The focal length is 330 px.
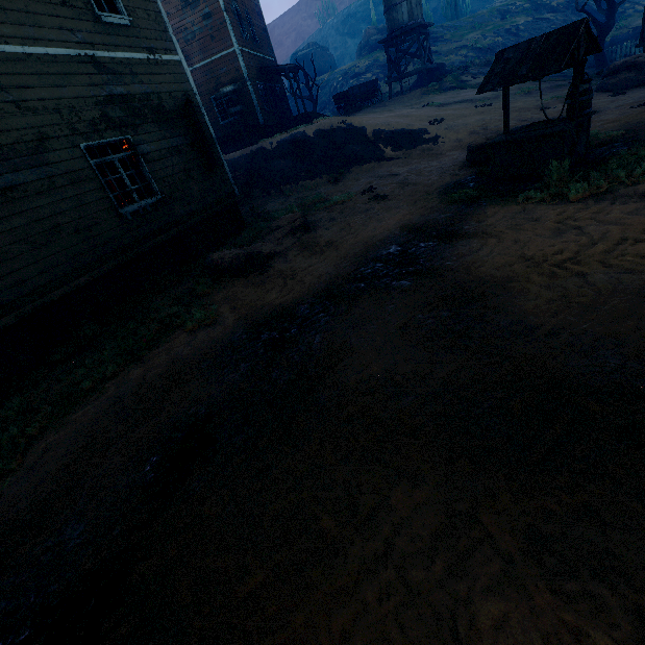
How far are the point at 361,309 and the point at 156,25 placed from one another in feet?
34.6

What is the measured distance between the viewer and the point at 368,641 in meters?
1.64

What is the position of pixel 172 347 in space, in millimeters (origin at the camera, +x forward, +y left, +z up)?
(5225, 2353, -390)

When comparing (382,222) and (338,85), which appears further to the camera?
(338,85)

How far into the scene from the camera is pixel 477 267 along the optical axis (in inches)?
178

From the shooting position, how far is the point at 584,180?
597 cm

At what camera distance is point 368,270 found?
18.1 ft

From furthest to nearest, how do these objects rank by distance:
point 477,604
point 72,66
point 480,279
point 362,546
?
point 72,66 → point 480,279 → point 362,546 → point 477,604

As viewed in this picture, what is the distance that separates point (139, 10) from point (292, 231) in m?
6.98

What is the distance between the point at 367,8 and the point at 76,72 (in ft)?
250

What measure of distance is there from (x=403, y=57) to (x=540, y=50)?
21725 millimetres

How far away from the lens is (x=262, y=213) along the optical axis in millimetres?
13404

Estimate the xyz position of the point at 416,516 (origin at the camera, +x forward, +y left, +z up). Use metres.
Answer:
(2.07, -0.59, -1.21)

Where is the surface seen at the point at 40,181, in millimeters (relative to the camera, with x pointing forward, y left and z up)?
(6496, 5490, 2741)

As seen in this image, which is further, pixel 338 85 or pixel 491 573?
pixel 338 85

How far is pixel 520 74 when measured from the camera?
244 inches

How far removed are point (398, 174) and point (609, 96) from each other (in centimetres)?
846

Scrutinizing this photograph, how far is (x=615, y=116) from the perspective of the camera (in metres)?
9.61

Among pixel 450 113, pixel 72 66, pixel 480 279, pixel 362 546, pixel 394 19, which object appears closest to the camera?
pixel 362 546

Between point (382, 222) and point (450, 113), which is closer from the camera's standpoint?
point (382, 222)

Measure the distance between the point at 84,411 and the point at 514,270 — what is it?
5.80 m

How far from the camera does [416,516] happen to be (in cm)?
207

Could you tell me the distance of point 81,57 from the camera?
7345 millimetres
